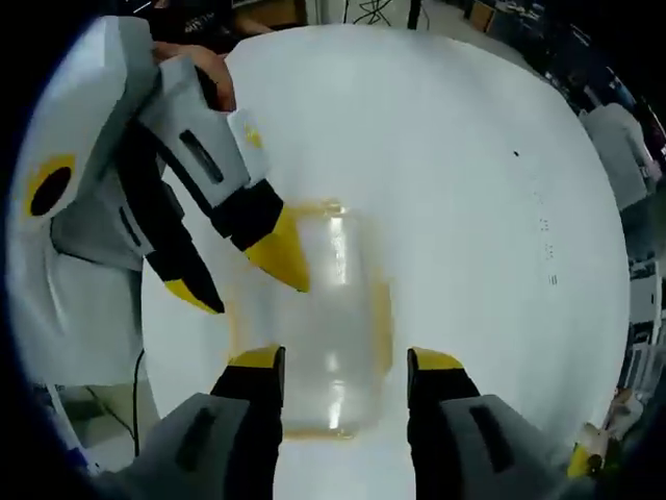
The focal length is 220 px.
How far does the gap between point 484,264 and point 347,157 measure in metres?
0.208

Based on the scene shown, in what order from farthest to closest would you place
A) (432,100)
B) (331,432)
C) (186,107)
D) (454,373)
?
1. (432,100)
2. (331,432)
3. (454,373)
4. (186,107)

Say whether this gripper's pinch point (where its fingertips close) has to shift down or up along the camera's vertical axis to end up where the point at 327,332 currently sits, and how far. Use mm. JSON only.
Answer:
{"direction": "down", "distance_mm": 24}

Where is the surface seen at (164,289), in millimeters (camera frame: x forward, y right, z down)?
(219, -234, 48)

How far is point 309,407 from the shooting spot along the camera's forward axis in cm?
19.1

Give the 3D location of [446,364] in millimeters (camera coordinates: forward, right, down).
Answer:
(81, 47, 49)

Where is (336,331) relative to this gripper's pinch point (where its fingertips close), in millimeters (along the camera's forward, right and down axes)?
(82, -16, 23)

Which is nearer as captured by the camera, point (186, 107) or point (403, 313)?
point (186, 107)

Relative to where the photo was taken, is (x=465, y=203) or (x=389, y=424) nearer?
(x=389, y=424)

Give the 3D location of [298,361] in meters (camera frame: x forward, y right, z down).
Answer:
(0.203, -0.045, 0.111)

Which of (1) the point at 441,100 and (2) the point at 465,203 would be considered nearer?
(2) the point at 465,203

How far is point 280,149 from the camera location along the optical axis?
10.06 inches

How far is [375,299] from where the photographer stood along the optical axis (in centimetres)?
21.5

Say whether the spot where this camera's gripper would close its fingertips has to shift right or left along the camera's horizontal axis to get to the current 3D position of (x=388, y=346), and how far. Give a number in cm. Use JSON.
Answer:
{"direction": "right", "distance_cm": 3.6}

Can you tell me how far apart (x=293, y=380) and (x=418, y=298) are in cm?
15.6

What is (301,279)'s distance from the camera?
4.36 inches

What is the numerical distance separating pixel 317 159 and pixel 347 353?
22.1 centimetres

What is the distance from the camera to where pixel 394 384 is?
0.196m

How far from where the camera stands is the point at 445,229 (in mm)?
230

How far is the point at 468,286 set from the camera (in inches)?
8.48

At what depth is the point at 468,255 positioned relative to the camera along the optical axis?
22.3cm

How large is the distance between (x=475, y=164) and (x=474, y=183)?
3.7 centimetres

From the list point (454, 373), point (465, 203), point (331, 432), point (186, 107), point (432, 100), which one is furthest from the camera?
point (432, 100)

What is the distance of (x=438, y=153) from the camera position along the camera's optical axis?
0.252m

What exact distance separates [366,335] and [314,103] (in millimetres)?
321

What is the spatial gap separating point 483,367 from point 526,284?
0.121 metres

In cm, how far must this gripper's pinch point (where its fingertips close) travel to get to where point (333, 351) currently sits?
9.1
